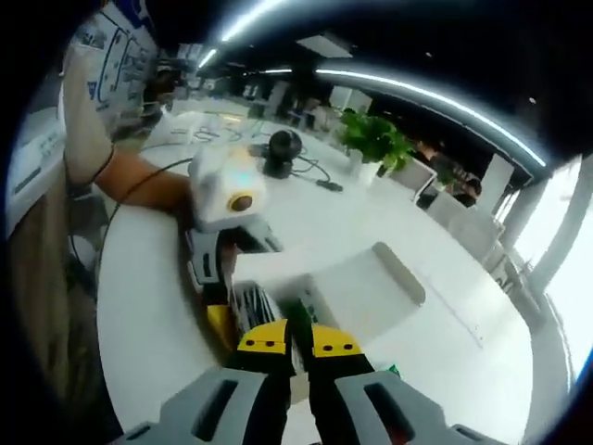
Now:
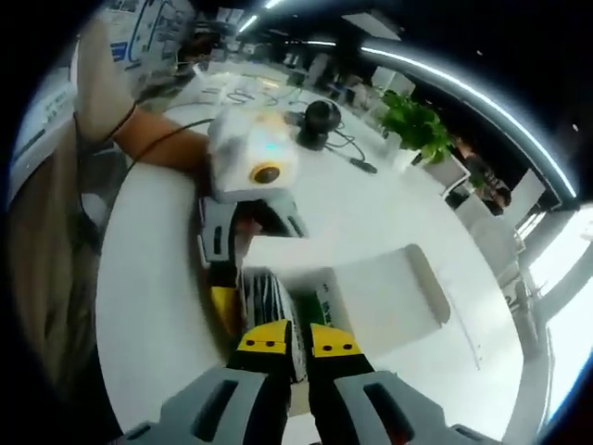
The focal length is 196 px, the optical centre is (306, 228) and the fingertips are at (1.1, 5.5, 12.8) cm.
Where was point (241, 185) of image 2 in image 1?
[221, 215]
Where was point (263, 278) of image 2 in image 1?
[251, 291]
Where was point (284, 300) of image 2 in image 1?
[273, 307]
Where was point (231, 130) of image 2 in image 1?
[207, 167]
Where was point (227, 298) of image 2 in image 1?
[222, 313]
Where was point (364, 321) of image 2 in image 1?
[348, 317]
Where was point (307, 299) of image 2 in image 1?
[293, 305]
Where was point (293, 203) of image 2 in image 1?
[267, 226]
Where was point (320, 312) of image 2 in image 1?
[307, 315]
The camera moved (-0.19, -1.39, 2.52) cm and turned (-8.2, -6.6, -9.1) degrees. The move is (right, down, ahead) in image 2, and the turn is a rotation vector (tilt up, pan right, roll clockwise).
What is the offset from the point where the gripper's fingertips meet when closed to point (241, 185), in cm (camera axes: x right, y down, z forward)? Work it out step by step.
In image 1: (221, 215)
Lens distortion: small
Corrected for the turn = (221, 215) rotated by (8.2, 6.6, 9.1) degrees = (250, 176)
Shift in x = 250 - 241 = 9 px, too small to triangulate
Estimated depth ≈ 15.9 cm
Right of the camera ≈ -5.6 cm
Down from the camera ≈ -3.7 cm
From the fingertips = (right, down, depth) - fingertips = (-5.6, -3.7, 15.9) - (1.1, 5.5, 12.8) = (-6.7, -9.2, 3.1) cm
Between the fingers? no
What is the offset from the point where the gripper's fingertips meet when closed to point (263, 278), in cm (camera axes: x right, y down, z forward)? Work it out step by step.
In image 1: (251, 291)
Lens distortion: small
Corrected for the turn = (251, 291) rotated by (8.2, 6.6, 9.1) degrees = (269, 253)
Shift in y = 253 - 278 = -25 px
Pixels from centre = 253 - 228 = 25 px
Depth = (focal length · move down - pixels from centre · move ahead) / shift = (196 · (-1.39) - 25 · 2.52) / (-25) = (-272.44 - 63) / (-25) = -335.44 / (-25) = 13.4 cm
Right of the camera = (x - centre x) · depth / focal length = (263 - 306) · 13.4 / 196 = -2.9 cm
Down from the camera = (y - centre y) · depth / focal length = (278 - 228) · 13.4 / 196 = 3.4 cm
From the fingertips = (right, down, depth) - fingertips = (-2.9, 3.4, 13.4) - (1.1, 5.5, 12.8) = (-4.0, -2.1, 0.6) cm
Between the fingers? no
